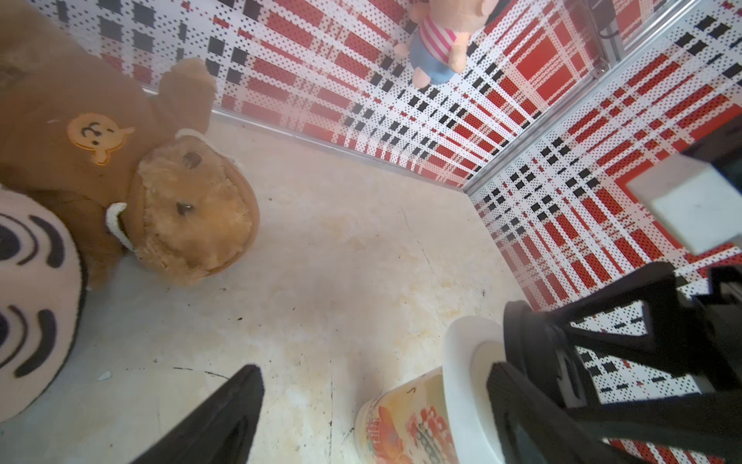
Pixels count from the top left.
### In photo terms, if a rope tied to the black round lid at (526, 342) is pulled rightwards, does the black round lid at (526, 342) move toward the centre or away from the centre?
away from the centre

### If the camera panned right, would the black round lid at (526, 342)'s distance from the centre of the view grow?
no

